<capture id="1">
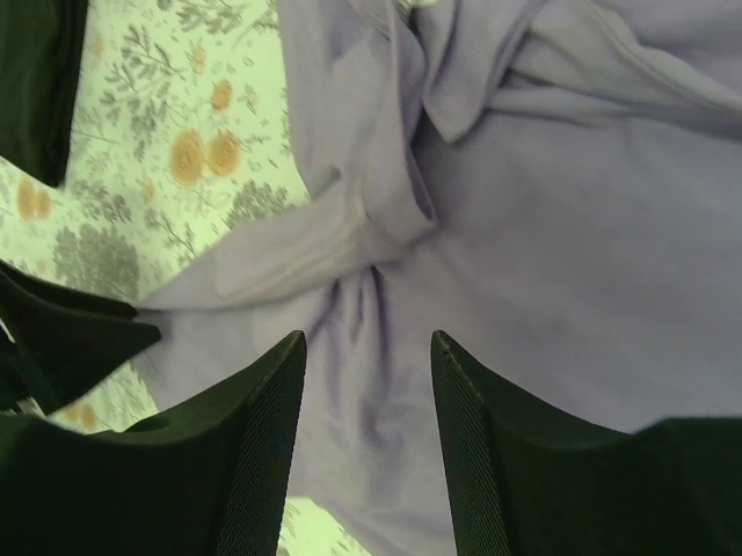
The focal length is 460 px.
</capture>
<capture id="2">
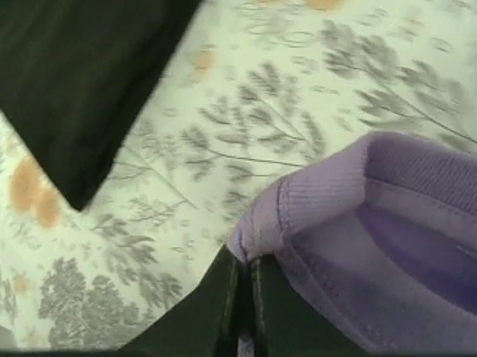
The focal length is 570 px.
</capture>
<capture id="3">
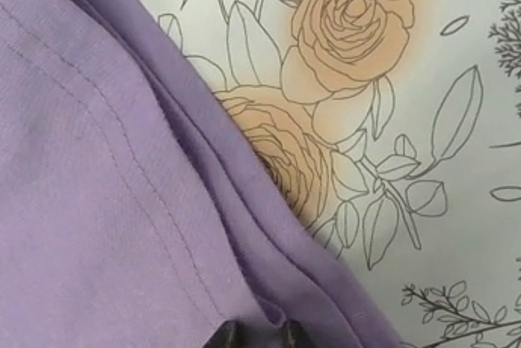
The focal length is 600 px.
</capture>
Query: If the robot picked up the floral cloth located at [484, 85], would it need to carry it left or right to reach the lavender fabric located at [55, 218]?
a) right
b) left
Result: b
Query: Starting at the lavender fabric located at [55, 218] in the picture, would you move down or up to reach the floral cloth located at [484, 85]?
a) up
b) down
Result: a
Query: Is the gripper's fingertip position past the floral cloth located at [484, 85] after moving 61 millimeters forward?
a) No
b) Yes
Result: b
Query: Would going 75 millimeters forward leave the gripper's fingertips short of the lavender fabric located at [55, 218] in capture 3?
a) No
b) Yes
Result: a
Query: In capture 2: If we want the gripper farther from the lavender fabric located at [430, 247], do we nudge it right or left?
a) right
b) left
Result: b
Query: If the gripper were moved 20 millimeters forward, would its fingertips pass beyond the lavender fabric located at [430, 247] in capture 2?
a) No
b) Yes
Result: b
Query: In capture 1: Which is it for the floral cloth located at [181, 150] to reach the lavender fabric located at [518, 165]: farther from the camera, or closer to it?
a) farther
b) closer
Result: b
